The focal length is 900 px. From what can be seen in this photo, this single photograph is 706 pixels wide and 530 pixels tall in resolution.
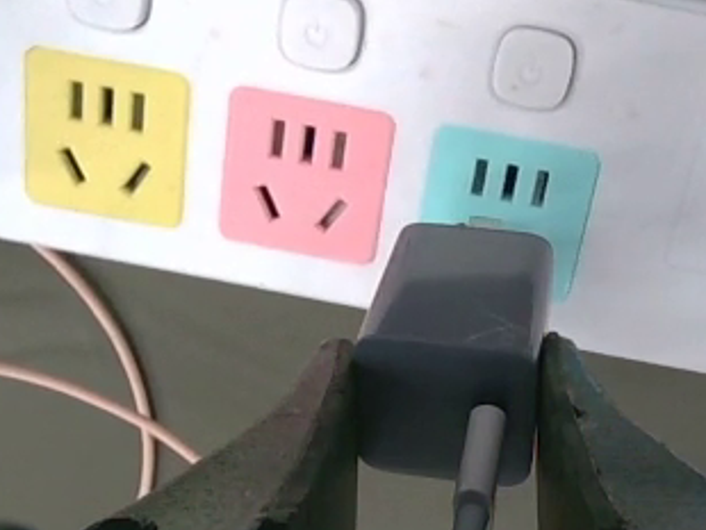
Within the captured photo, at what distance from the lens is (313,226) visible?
7.50 inches

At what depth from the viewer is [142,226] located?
198mm

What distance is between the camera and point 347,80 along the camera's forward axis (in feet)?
0.58

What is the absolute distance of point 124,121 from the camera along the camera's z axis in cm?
18.9

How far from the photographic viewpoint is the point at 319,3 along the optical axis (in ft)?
0.56

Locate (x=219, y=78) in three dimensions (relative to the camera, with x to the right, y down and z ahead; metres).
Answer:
(-0.026, -0.037, 0.181)

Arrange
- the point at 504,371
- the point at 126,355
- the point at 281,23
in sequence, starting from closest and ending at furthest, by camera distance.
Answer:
the point at 504,371, the point at 281,23, the point at 126,355

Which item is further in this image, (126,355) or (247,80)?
(126,355)

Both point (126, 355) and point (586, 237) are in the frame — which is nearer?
point (586, 237)

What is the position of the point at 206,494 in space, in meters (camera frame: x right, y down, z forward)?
(-0.014, 0.022, 0.087)

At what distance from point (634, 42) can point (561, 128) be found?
0.02m

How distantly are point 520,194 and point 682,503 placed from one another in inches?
4.18

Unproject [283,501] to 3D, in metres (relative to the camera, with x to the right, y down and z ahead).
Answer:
(-0.006, 0.022, 0.085)

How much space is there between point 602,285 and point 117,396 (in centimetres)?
14.0

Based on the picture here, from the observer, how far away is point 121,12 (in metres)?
0.18

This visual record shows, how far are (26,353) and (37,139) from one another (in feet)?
0.27

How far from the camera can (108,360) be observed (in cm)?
25.1

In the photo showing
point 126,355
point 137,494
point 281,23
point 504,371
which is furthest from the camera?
point 137,494

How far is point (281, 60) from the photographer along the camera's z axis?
0.18 meters

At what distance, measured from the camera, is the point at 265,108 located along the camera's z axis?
18.2cm

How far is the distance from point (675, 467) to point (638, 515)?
0.58 inches

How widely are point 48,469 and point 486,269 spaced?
17.6 centimetres

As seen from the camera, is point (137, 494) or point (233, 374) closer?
point (233, 374)
